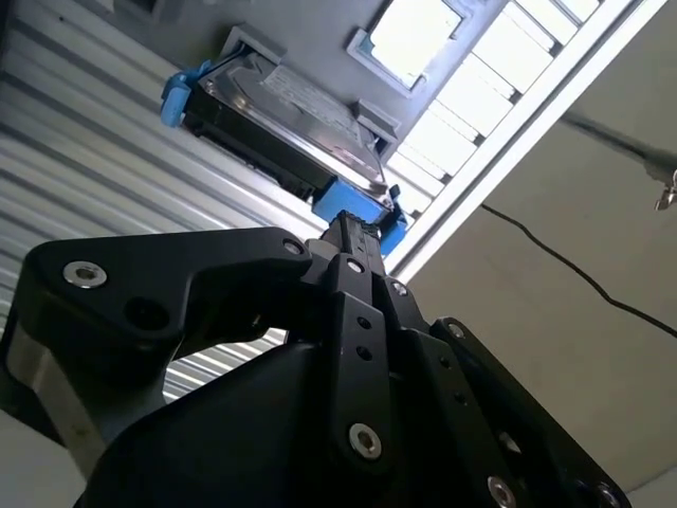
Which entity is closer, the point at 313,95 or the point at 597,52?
the point at 313,95

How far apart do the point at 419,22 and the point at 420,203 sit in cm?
14.2

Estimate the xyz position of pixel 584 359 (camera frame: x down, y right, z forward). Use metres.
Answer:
(0.353, 0.851, 1.437)

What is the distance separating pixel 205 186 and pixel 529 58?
26.9cm

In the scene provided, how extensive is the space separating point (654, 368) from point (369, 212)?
5.446 ft

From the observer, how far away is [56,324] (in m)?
0.063

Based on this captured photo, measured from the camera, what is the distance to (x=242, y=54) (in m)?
0.250

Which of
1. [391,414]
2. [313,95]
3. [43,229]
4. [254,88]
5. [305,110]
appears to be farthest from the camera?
[43,229]

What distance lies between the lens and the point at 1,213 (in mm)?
359

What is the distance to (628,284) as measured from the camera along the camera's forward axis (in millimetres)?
983

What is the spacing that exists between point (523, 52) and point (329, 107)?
153 mm

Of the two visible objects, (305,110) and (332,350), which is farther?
(305,110)

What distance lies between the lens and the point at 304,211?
36.3 cm

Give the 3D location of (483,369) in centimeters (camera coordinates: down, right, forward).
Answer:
(2.7, 3.4, 9.9)

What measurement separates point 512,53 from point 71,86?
1.061 ft

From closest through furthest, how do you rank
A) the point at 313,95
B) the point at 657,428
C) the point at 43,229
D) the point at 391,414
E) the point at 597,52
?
the point at 391,414 → the point at 313,95 → the point at 597,52 → the point at 43,229 → the point at 657,428

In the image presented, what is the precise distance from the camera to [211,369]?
1.536 feet

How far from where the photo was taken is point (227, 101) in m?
0.169

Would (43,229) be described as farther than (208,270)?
Yes

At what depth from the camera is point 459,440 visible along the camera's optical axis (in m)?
0.069

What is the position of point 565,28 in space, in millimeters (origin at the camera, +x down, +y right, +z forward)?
(-161, 159, 290)

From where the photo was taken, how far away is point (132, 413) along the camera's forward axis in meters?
0.064

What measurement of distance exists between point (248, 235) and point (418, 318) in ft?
0.163
